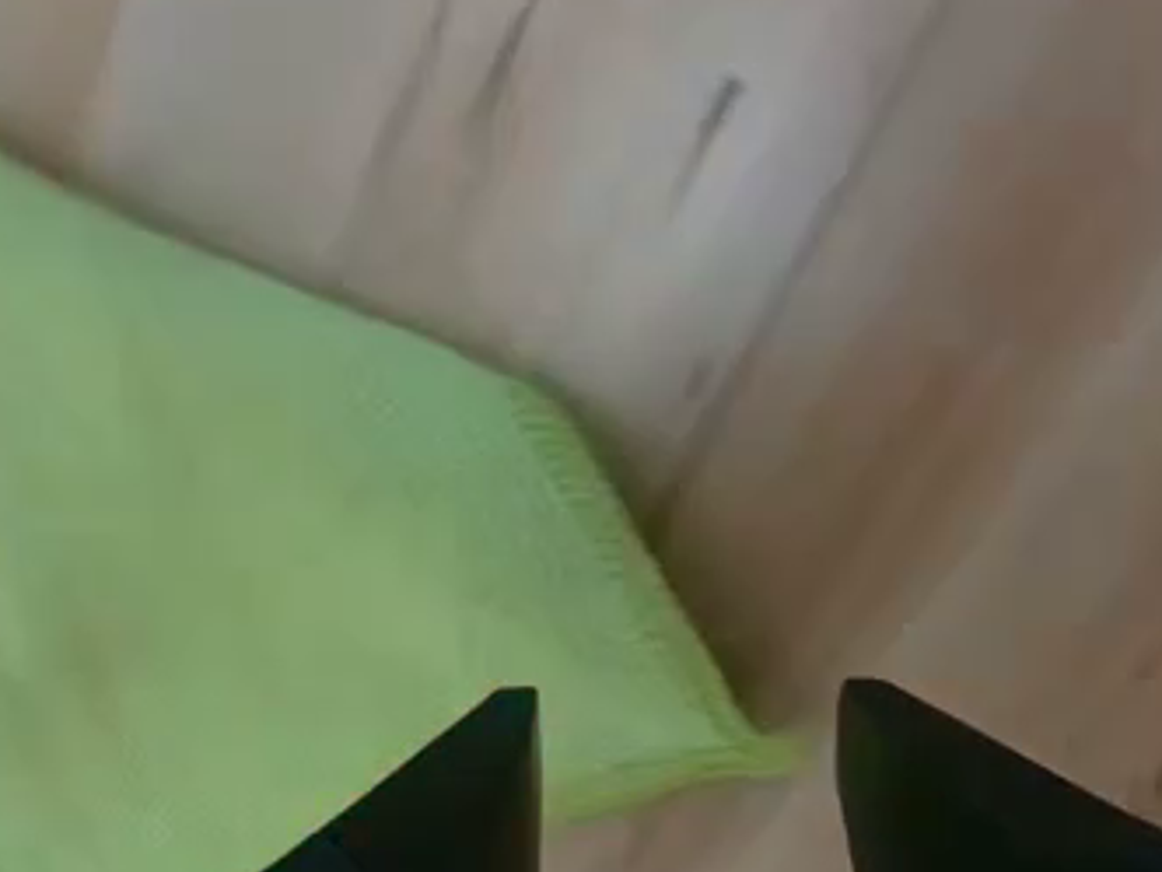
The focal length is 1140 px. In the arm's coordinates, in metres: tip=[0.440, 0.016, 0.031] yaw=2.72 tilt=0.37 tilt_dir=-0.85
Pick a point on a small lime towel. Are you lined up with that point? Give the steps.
Small lime towel: at (1, 544)
Going straight down, the gripper lands at: (750, 640)
Error right in the picture: about -0.121 m
Error up in the picture: about 0.005 m
Picture right, in the arm's axes = (cos(yaw), sin(yaw)) = (cos(2.72), sin(2.72)) = (-0.912, 0.409)
Picture up, in the arm's axes = (-sin(yaw), cos(yaw)) = (-0.409, -0.912)
Move = error right * picture right + error up * picture up = -0.121 * (-0.912, 0.409) + 0.005 * (-0.409, -0.912) = (0.108, -0.054) m
New position = tip + move = (0.440, 0.016) + (0.108, -0.054) = (0.548, -0.038) m
Distance to move = sqrt(0.108^2 + (-0.054)^2) = 0.121 m
Lined up (within 0.02 m)? 0.121 >= 0.02, so no
